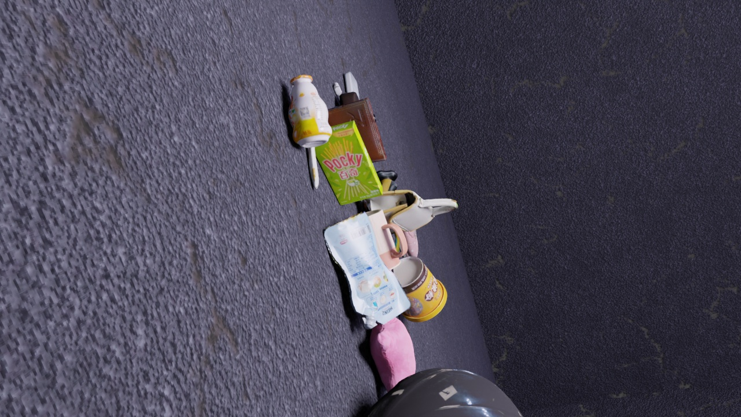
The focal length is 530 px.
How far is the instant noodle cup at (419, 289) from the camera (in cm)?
122.3
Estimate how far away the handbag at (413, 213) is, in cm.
111.4
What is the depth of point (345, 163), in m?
0.932
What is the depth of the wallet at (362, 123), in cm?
101.0
